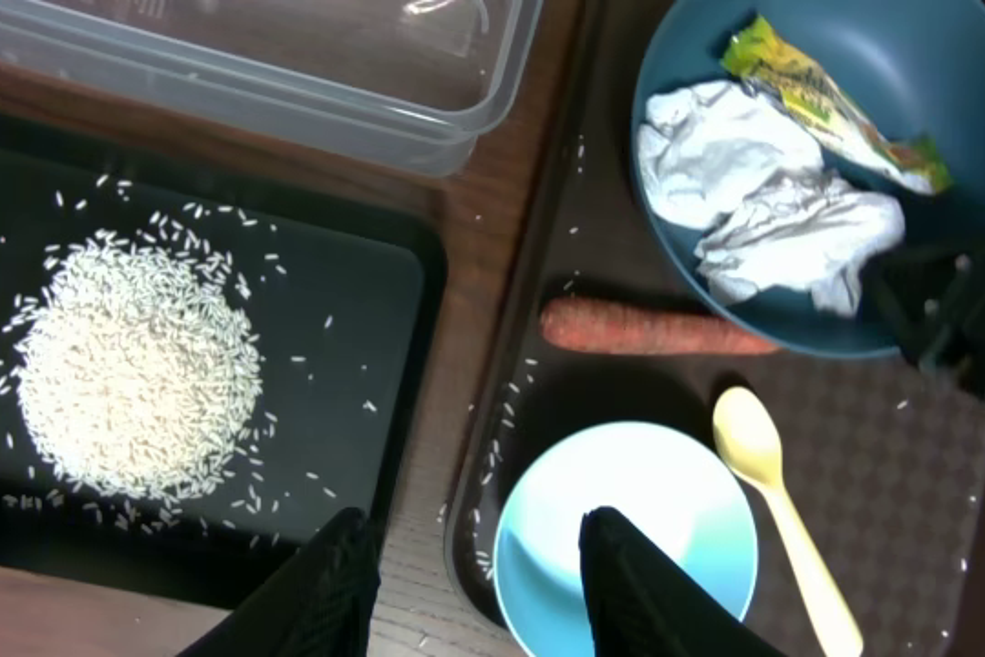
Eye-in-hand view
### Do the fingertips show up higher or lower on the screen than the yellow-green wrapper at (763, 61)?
lower

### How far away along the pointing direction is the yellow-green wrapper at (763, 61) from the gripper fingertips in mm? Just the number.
254

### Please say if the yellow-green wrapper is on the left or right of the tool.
right

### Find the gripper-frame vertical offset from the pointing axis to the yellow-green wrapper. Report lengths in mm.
up 63

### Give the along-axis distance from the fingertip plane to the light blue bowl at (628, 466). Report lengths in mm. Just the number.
161

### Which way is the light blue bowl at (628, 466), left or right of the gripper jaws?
right

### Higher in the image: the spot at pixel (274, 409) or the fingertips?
the spot at pixel (274, 409)

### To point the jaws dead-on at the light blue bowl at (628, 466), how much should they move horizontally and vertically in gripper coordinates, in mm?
right 76, then down 116

